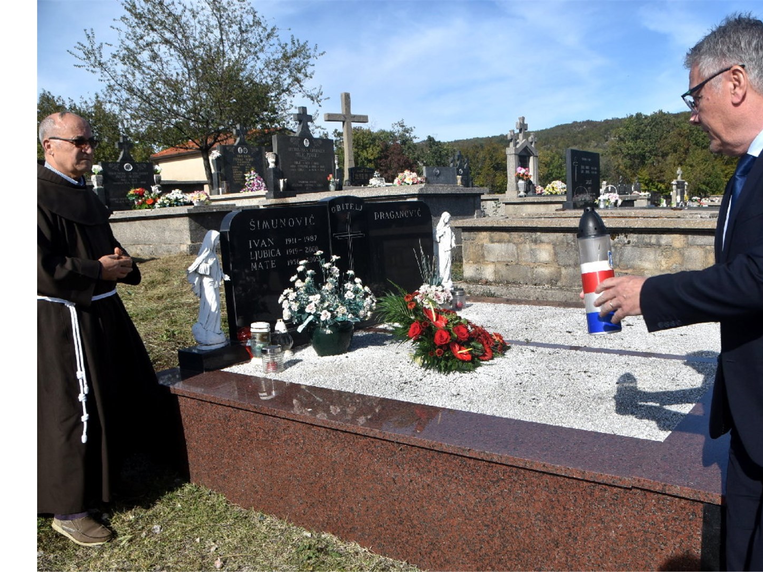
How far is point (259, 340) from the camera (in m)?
4.395
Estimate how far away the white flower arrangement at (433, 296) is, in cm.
546.9
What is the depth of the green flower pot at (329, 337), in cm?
470.7
